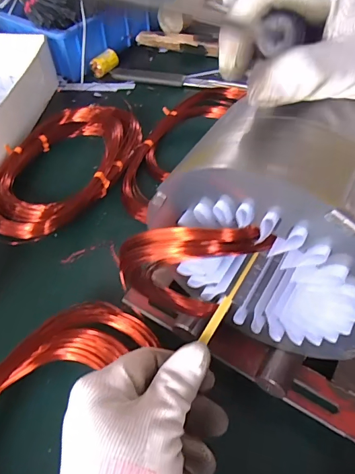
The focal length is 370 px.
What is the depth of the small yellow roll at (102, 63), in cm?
61.9
